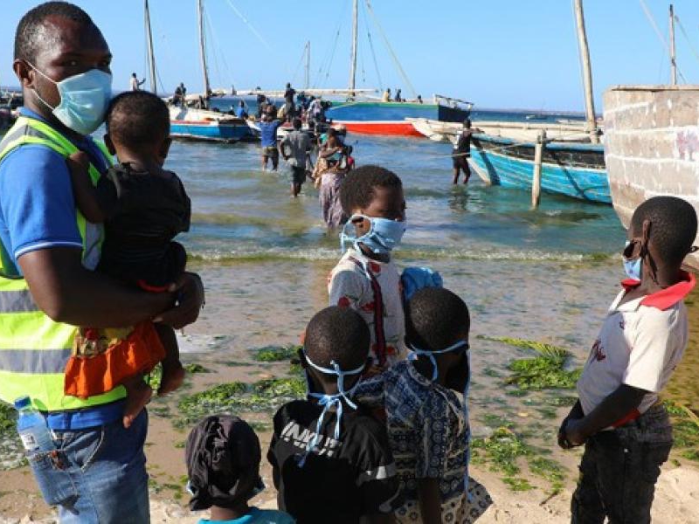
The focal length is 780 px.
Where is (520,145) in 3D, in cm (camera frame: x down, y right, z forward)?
(-290, 425, 1922)

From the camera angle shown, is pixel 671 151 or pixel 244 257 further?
pixel 244 257

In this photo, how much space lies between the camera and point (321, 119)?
3684 cm

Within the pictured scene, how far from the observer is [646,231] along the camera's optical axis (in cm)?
270

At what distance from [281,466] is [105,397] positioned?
686 millimetres

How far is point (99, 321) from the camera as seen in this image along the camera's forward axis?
6.31 ft

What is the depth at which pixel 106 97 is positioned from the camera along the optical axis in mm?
2102

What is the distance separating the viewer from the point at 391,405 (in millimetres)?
2475

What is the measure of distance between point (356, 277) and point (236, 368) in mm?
3159

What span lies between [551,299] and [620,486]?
5991mm

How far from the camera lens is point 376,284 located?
3.07 m

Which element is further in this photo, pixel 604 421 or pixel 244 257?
pixel 244 257

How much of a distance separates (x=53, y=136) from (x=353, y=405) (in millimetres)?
1158

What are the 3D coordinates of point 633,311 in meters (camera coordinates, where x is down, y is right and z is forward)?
(0.17, 1.00, 2.70)

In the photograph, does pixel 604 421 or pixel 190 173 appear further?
pixel 190 173

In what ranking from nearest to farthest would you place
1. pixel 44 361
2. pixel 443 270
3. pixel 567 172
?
pixel 44 361 → pixel 443 270 → pixel 567 172

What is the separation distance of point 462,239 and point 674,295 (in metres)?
11.2

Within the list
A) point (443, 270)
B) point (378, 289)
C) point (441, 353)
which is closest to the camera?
point (441, 353)

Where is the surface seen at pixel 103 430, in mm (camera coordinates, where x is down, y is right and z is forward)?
(436, -638, 2020)

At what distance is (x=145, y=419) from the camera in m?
2.22

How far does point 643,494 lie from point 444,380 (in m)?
0.90

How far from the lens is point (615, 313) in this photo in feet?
9.29

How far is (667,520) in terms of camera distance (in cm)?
367
